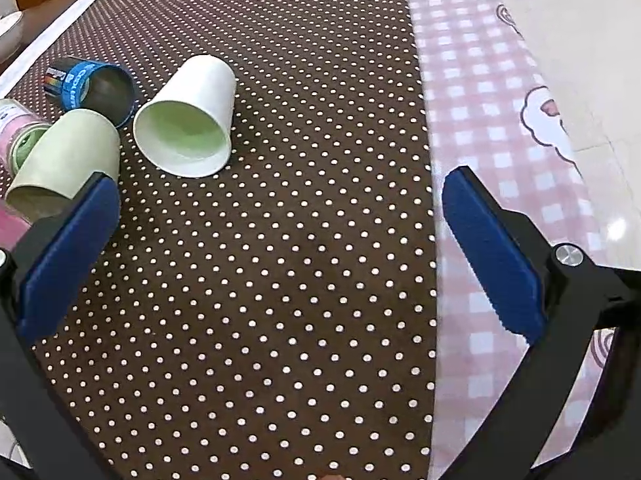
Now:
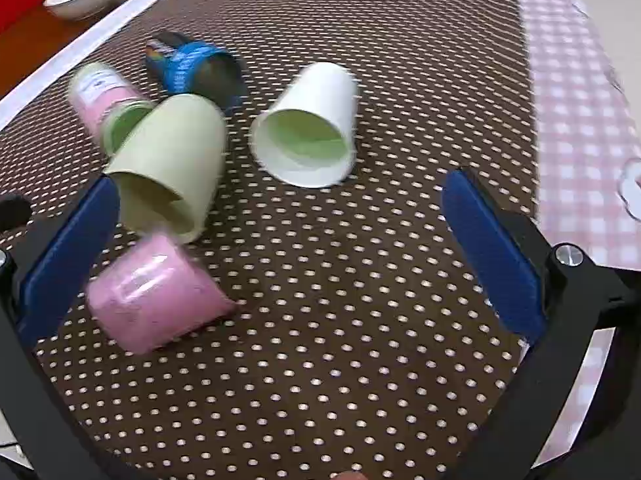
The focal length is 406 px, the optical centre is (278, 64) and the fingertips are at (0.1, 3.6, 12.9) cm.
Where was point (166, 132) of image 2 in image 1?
[60, 145]
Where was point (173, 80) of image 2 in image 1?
[68, 101]
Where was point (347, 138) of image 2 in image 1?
[225, 125]
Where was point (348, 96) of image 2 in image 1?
[224, 84]
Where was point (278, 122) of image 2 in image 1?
[158, 119]
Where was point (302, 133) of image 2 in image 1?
[184, 127]
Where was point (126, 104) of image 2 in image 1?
[27, 129]
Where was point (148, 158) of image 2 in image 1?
[45, 171]
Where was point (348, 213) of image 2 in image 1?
[237, 193]
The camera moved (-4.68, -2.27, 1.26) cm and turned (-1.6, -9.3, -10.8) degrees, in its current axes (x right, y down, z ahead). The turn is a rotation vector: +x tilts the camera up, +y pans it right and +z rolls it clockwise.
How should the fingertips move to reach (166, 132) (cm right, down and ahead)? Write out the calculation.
Match in image 1: (60, 145)
Lens distortion: too large to triangulate
Estimated depth ~ 27.4 cm
Right of the camera ~ -7.8 cm
Down from the camera ~ 4.7 cm
From the fingertips = (right, down, depth) - fingertips = (-7.8, 4.7, 27.4) - (0.1, 3.6, 12.9) = (-7.9, 1.1, 14.5) cm
Between the fingers? no
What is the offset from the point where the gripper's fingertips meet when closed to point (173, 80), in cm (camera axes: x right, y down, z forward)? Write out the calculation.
Match in image 1: (68, 101)
Lens distortion: too large to triangulate
Estimated depth ~ 36.8 cm
Right of the camera ~ -9.7 cm
Down from the camera ~ 1.5 cm
From the fingertips = (right, down, depth) - fingertips = (-9.7, 1.5, 36.8) - (0.1, 3.6, 12.9) = (-9.8, -2.1, 23.9) cm
Between the fingers? no
